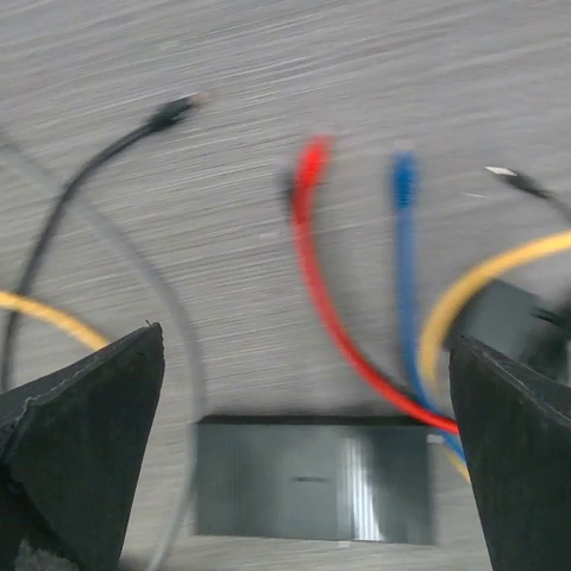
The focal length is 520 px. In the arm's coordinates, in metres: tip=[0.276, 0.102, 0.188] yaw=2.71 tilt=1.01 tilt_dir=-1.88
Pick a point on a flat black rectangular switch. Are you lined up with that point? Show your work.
Flat black rectangular switch: pixel (315, 479)
Spot straight below the gripper: (355, 346)
Error right in the image: about -0.023 m
Error up in the image: about -0.074 m
Image right, in the arm's axes = (cos(yaw), sin(yaw)) = (cos(2.71), sin(2.71)) = (-0.908, 0.418)
Image up, in the arm's axes = (-sin(yaw), cos(yaw)) = (-0.418, -0.908)
Move = error right * image right + error up * image up = -0.023 * (-0.908, 0.418) + (-0.074) * (-0.418, -0.908) = (0.052, 0.058) m
Goal = tip + move = (0.276, 0.102) + (0.052, 0.058) = (0.328, 0.160) m
Distance to move = sqrt(0.052^2 + 0.058^2) = 0.078 m
Lined up (within 0.02 m)? 0.078 >= 0.02, so no
